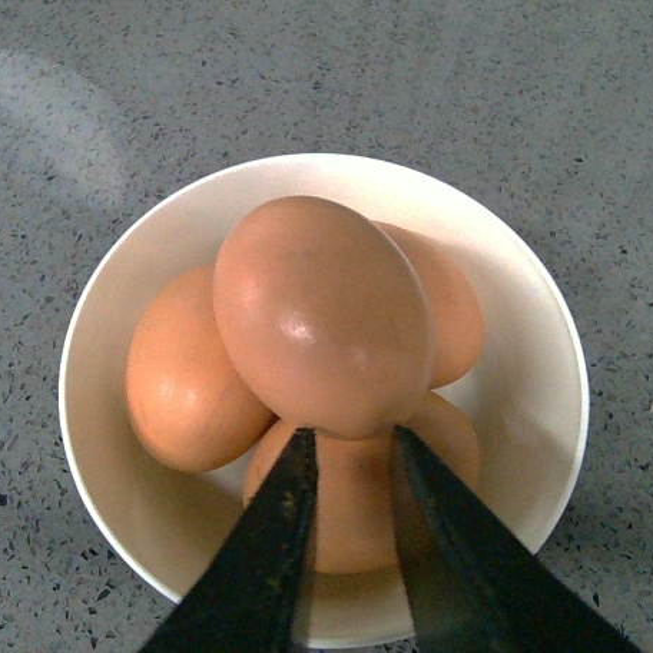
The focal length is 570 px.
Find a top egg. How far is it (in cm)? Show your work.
Pixel: (320, 302)
Endpoints: (238, 372), (409, 265)
Apparent span = √((409 − 238)² + (372 − 265)²) = 202 px
Physical span ≈ 3.9 cm
Depth = focal length × physical span / apparent span = 570 × 3.9 / 202 = 11.0 cm
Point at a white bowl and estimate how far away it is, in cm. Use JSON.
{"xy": [165, 517], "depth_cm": 12.4}
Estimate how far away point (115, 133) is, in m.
0.228
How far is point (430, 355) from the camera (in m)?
0.107
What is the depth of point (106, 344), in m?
0.139
